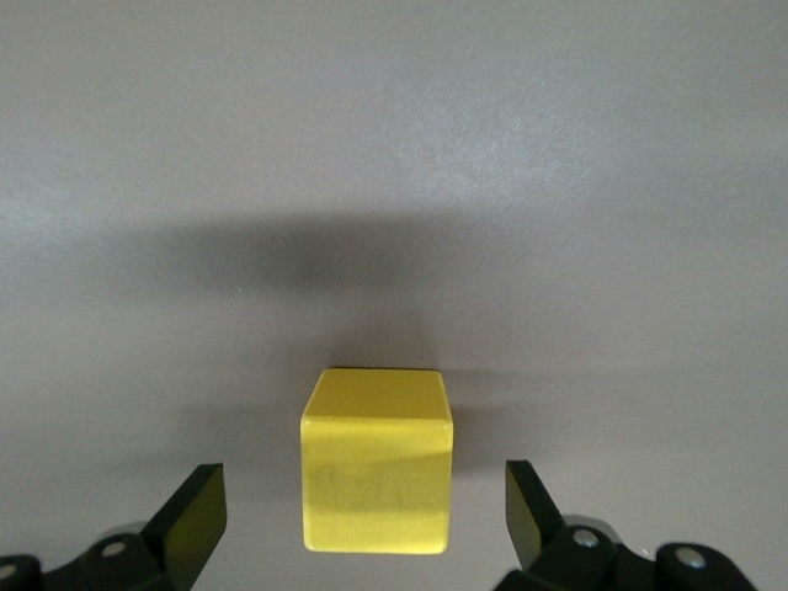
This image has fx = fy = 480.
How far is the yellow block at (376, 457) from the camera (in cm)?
17.3
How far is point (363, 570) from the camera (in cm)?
22.0
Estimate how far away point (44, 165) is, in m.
0.186
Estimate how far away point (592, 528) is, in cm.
10.6
